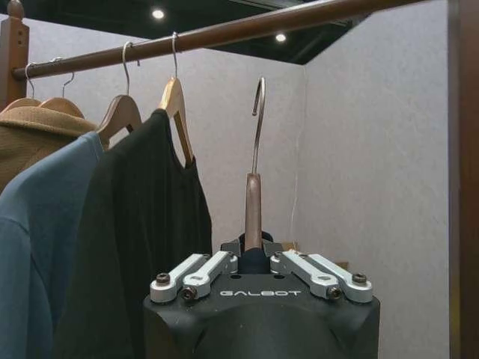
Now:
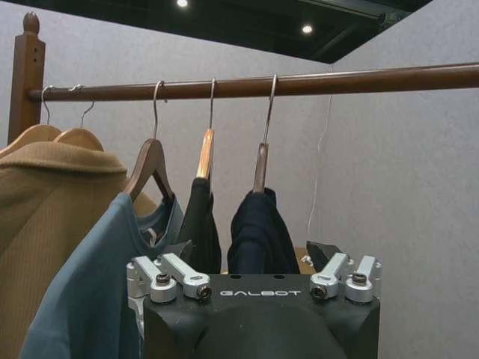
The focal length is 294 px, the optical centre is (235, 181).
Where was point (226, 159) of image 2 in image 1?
[208, 160]
